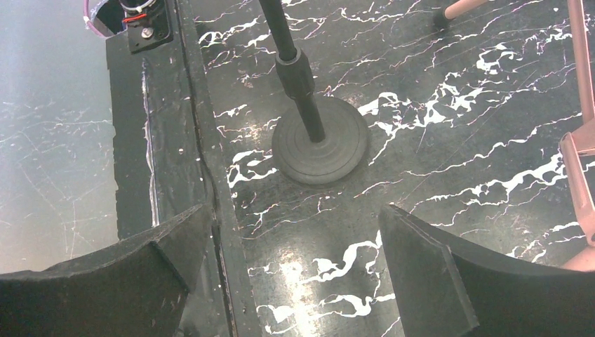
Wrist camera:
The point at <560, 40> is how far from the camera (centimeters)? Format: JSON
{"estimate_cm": 32.4}

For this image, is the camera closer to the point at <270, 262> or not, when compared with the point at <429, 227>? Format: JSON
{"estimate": false}

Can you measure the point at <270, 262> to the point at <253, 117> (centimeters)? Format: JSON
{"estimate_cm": 17.5}

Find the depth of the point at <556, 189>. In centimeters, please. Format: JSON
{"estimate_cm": 28.0}

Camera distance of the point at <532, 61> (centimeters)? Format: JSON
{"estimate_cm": 32.3}

